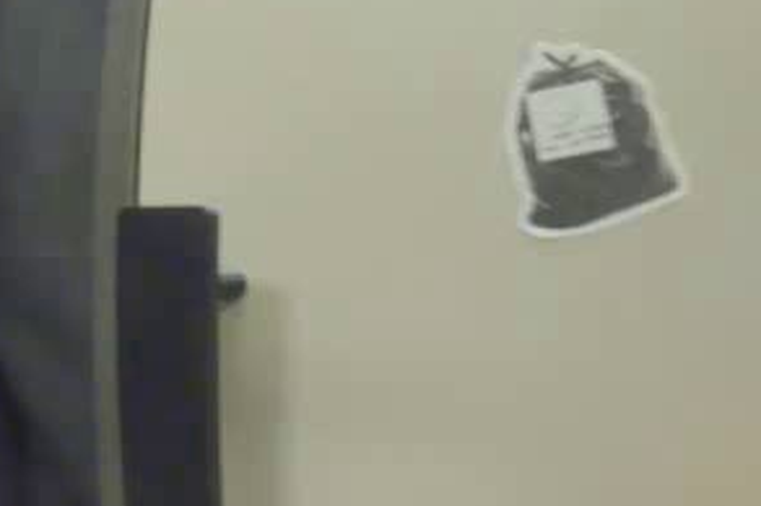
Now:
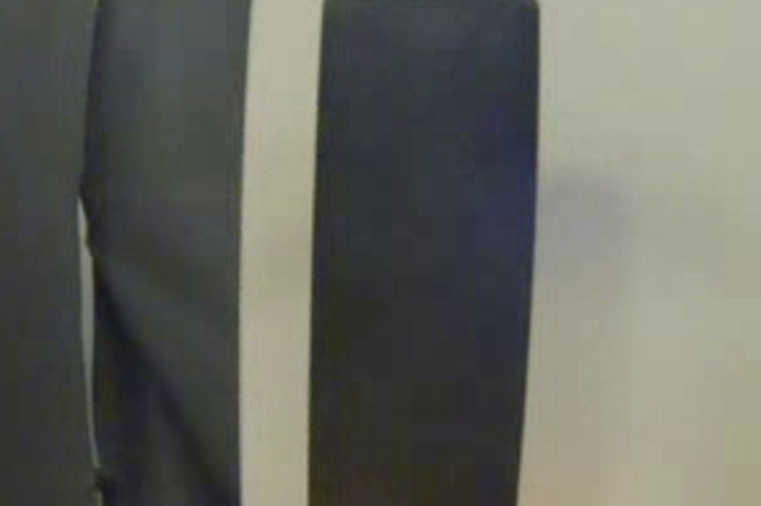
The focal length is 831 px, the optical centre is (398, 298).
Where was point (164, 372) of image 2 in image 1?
[49, 434]
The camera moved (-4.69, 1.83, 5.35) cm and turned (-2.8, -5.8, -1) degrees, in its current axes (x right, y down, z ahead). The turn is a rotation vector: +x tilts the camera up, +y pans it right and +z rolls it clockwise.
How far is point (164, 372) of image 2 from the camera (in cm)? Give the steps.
In image 1: (49, 434)
Lens distortion: too large to triangulate
Estimated depth ≈ 51.9 cm
